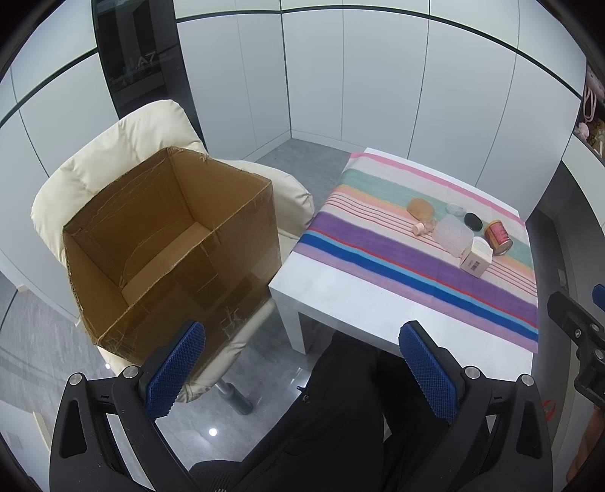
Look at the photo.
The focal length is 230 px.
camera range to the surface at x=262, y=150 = 1481 millimetres
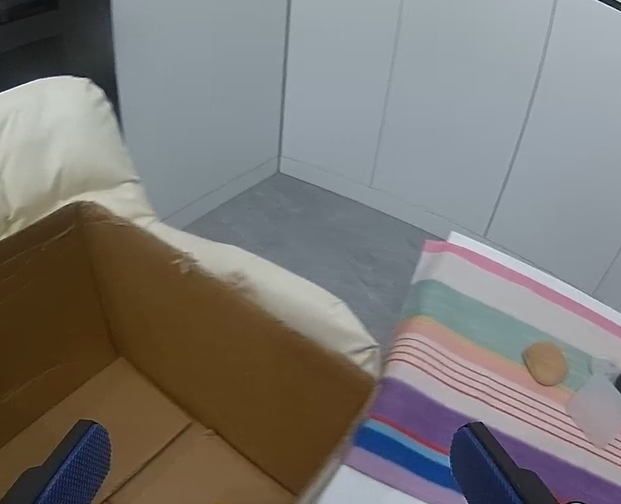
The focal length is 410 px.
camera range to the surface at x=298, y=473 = 311 millimetres
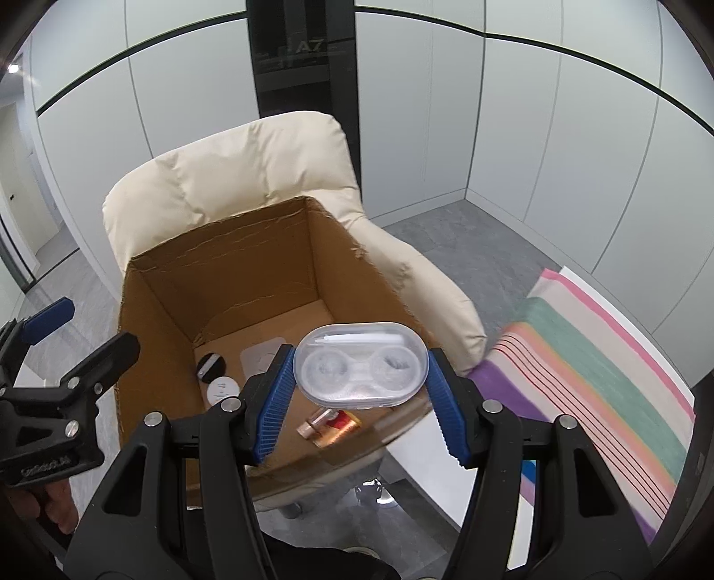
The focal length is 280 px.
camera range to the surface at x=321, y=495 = 579 millimetres
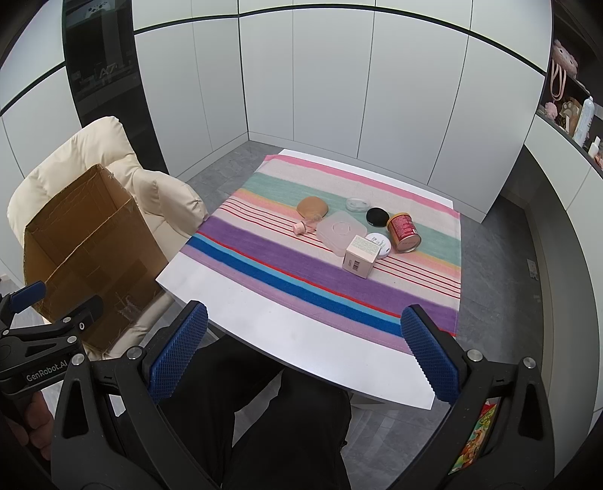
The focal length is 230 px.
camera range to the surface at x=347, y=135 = 1309 millimetres
